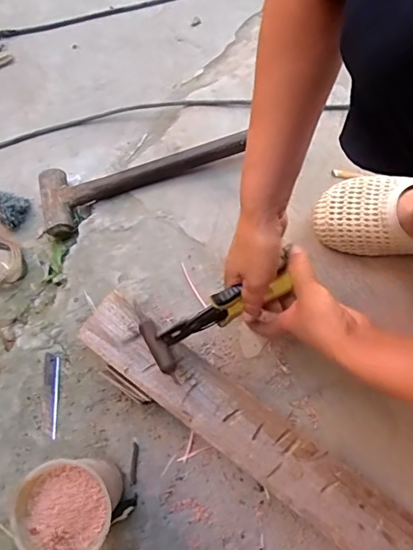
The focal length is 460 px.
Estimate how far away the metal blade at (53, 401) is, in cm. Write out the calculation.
Edges: (53, 353), (51, 439)
Actual size ≈ 10.6 cm
Apparent size = sqrt((53 - 51)^2 + (439 - 353)^2) = 86 px
Depth = focal length * actual size / apparent size = 460 * 10.6 / 86 = 56.7 cm
